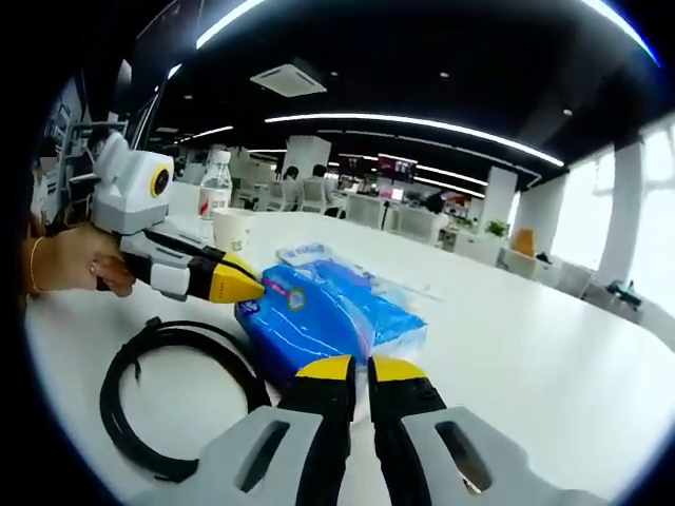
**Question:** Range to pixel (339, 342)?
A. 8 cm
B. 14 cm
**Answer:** B

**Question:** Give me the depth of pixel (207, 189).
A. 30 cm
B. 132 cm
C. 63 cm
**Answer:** A

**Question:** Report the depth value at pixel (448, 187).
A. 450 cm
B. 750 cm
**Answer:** A

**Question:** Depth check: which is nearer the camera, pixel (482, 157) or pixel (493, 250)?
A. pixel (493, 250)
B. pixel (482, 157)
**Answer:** A

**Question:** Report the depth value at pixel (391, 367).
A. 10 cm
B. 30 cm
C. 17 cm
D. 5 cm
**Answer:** A

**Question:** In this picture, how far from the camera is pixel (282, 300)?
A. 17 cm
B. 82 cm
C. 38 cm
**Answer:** A

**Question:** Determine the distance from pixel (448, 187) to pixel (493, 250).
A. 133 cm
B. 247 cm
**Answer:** B

